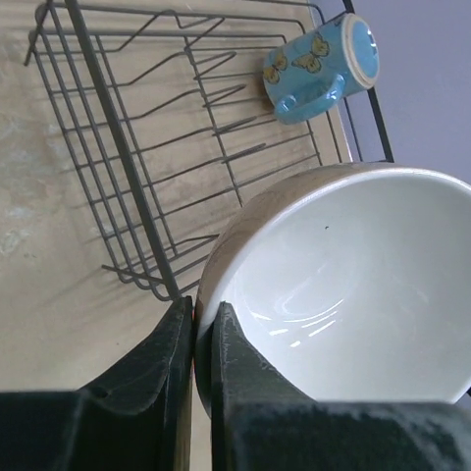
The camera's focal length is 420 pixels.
Q: Ignore everything else; how wide is the light-blue mug in millimetres?
A: 84
Q: In this image, which is closer: the handle or the white bowl?
A: white bowl
Q: how far between the light-blue mug at (321,68) and the white bowl at (361,265)
Answer in millimetres.
A: 363
